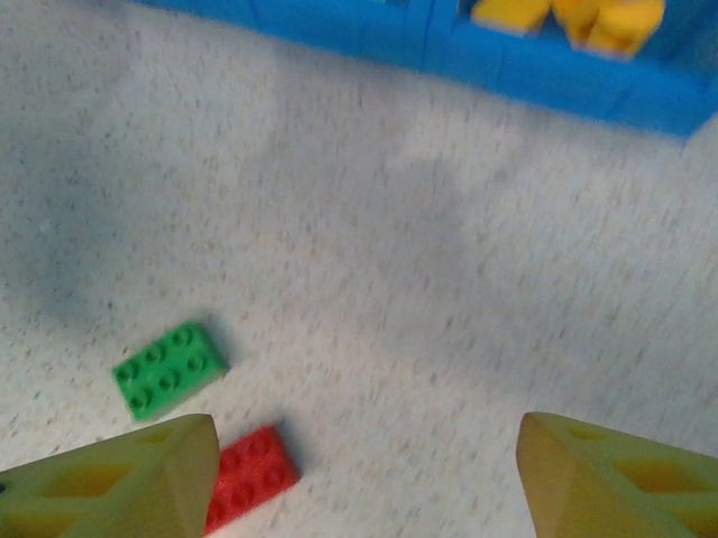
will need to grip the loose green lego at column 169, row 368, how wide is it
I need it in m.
Roughly 0.033 meters.
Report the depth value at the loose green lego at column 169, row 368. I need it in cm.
Roughly 22.2 centimeters from the viewpoint.
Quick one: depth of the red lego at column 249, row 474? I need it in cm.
20.6 centimeters from the camera.
